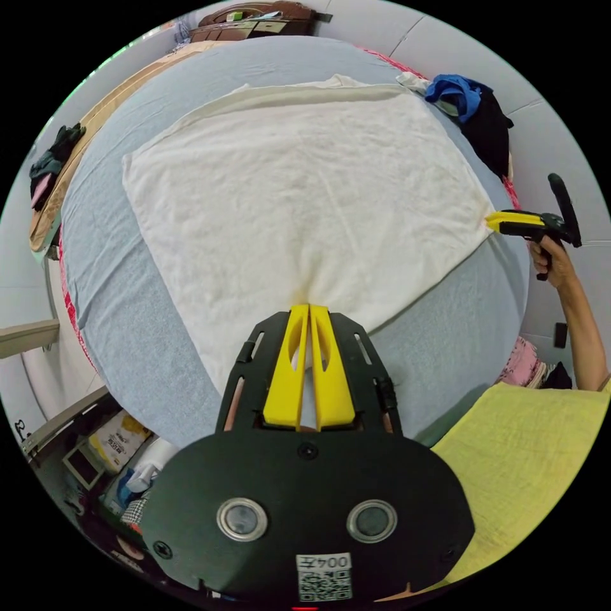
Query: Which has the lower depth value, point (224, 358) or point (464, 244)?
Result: The nearer one is point (224, 358).
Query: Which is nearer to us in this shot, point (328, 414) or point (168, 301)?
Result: Point (328, 414) is closer.
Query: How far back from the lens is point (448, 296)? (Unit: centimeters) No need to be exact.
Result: 25cm or so.
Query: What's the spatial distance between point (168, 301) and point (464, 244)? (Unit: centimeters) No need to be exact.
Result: 47cm or so.
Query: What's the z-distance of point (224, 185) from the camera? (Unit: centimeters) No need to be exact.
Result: Roughly 17cm.
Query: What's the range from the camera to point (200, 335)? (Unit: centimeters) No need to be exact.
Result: I'd estimate 17cm.
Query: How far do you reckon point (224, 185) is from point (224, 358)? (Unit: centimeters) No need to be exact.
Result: Around 20cm, point to point.
